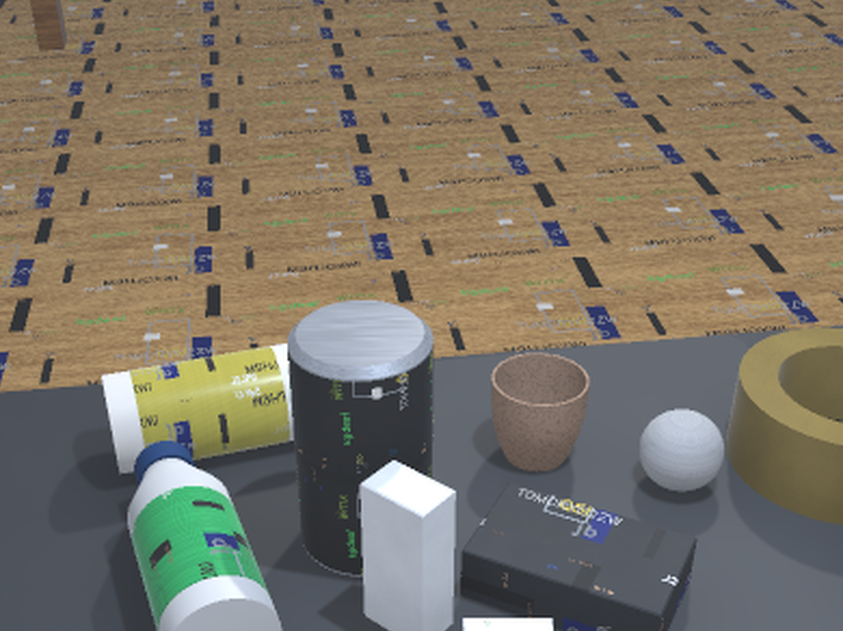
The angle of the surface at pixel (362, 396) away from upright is 0 deg.
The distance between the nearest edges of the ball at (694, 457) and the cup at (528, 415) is 3.1 centimeters.
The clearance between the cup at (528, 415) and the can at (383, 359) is 5.7 centimeters.
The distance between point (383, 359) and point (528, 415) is 12.9 centimeters.
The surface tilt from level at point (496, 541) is 0 deg.
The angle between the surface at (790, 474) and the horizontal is 90 deg.
